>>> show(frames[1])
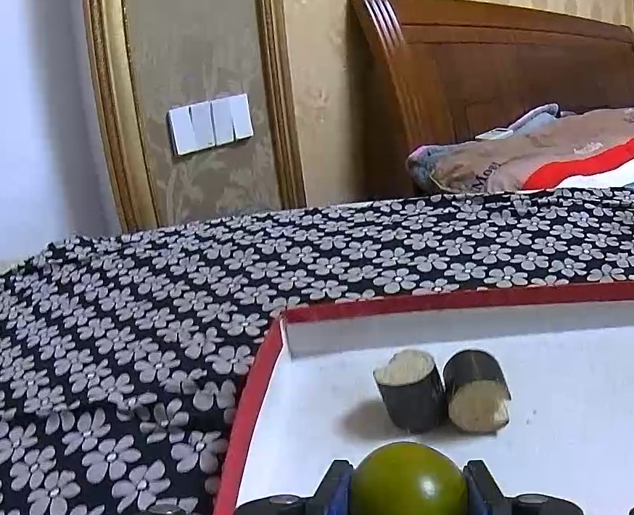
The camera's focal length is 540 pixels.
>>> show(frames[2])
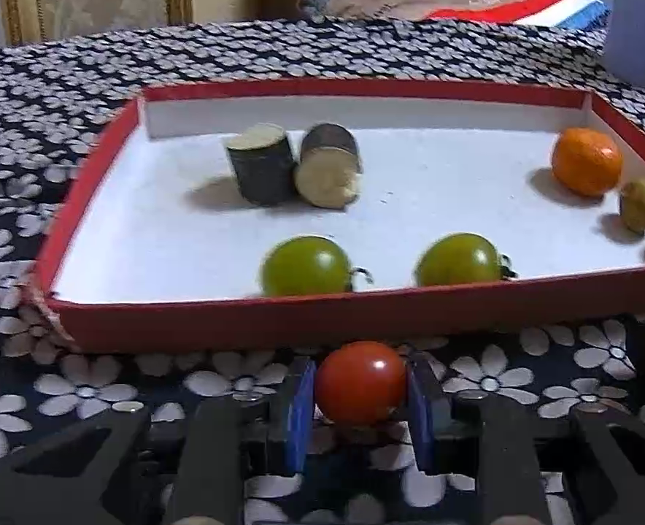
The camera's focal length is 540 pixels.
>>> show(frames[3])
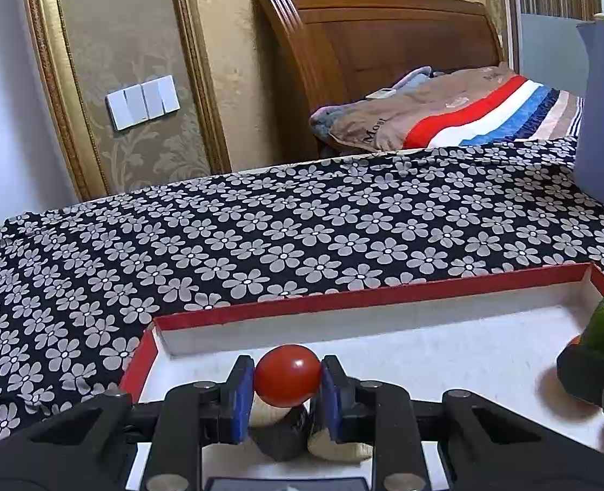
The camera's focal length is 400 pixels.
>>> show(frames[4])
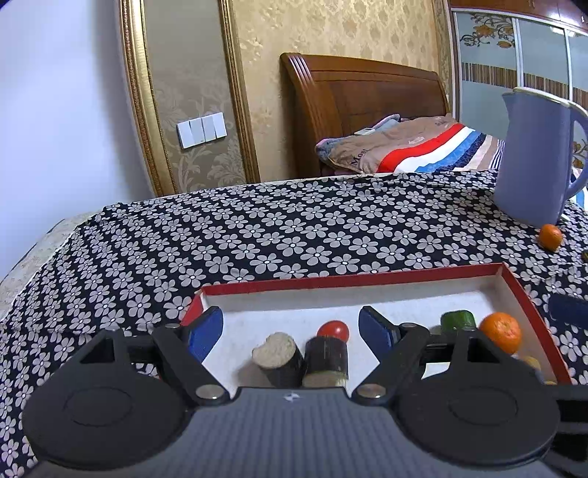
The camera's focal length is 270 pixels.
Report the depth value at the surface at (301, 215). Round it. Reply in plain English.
Its depth is about 43 centimetres.
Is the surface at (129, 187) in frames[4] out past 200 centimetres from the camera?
no
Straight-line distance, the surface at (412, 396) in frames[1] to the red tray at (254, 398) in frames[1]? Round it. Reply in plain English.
Somewhere around 9 centimetres.
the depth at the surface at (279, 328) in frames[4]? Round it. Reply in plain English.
Its depth is about 25 centimetres.
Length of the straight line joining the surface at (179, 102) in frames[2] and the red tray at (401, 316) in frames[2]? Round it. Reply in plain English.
Straight line: 22 centimetres.
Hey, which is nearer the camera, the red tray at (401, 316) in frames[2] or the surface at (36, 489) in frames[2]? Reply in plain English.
The surface at (36, 489) in frames[2], it seems.
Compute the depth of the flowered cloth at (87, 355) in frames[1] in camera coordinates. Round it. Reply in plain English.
Close to 43 centimetres.
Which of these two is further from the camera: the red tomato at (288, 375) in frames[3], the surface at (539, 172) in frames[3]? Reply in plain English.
The surface at (539, 172) in frames[3].
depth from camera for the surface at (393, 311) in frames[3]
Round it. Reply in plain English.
Roughly 26 centimetres.
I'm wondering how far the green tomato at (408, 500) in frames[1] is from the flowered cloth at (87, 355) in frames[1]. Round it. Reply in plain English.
They're about 38 centimetres apart.
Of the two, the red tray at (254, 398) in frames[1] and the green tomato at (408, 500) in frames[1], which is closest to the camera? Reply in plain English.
The green tomato sits closer.
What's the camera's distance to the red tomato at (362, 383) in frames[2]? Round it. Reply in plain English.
It's about 14 centimetres away.
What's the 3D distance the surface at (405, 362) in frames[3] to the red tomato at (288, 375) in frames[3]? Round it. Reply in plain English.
Close to 13 centimetres.
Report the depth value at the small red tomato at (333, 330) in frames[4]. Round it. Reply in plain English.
The camera is 21 centimetres from the small red tomato at (333, 330) in frames[4].
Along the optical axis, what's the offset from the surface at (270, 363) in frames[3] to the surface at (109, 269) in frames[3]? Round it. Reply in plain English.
The surface at (109, 269) in frames[3] is 26 centimetres farther back.
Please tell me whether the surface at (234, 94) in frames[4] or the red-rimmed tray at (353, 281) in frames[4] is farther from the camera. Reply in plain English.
Looks like the surface at (234, 94) in frames[4].
